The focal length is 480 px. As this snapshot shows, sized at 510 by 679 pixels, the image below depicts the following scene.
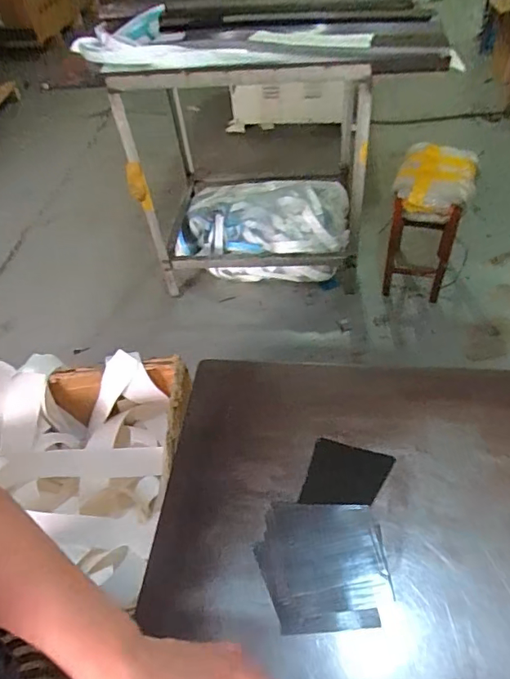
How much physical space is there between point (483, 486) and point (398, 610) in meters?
0.175

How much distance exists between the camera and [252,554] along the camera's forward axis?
1.658ft

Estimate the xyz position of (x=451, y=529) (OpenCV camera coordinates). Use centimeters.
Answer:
(21.6, 20.8, 50.1)

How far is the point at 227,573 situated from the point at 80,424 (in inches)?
23.83

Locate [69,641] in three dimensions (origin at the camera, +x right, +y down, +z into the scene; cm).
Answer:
(-13.5, 22.0, 34.1)

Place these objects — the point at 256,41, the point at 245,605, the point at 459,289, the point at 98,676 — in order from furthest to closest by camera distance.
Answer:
the point at 459,289 → the point at 256,41 → the point at 245,605 → the point at 98,676

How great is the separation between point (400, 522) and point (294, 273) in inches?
54.41

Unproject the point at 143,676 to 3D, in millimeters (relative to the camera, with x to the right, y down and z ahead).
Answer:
(-82, 249, 341)

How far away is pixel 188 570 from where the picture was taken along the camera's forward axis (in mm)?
502

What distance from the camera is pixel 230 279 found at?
192.3cm

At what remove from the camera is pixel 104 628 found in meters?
0.352

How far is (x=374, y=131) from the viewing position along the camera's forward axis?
100.31 inches

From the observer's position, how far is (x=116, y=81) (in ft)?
4.414

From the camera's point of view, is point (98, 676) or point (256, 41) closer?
point (98, 676)

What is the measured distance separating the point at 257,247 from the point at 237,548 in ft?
4.645

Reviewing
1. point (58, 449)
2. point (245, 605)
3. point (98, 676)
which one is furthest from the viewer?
point (58, 449)

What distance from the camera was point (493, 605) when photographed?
0.444 metres

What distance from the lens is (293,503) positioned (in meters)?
0.540

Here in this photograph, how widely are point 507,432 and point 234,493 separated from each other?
0.342 m

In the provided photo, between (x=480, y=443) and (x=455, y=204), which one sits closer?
(x=480, y=443)

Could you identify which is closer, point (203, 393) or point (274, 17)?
point (203, 393)

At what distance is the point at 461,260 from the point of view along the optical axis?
1889 millimetres

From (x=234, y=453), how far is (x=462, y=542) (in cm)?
28.0
